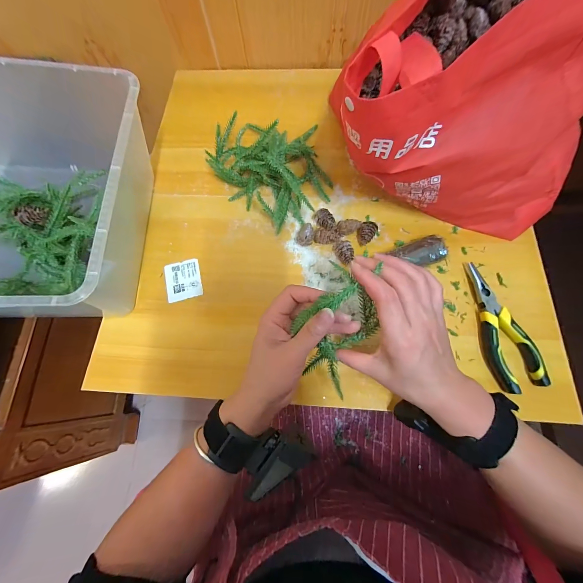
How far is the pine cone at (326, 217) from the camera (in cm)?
38.9
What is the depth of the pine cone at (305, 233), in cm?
38.6
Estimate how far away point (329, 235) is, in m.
0.37
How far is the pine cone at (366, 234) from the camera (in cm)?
38.0
